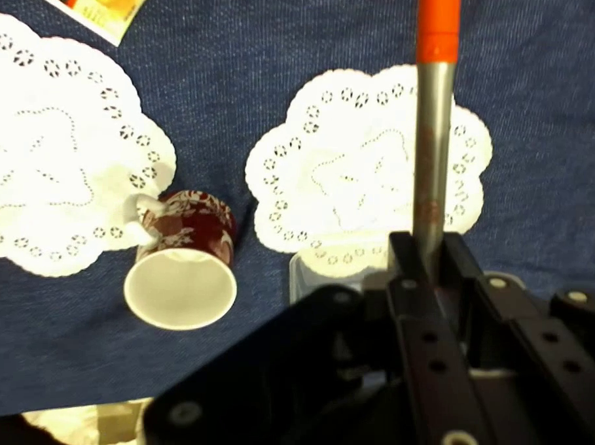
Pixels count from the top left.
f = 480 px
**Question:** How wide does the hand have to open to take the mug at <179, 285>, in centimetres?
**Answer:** Roughly 7.8 centimetres.

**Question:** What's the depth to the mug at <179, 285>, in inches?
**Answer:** Roughly 16.8 inches.

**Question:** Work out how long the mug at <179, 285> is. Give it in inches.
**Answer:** Roughly 5.0 inches.

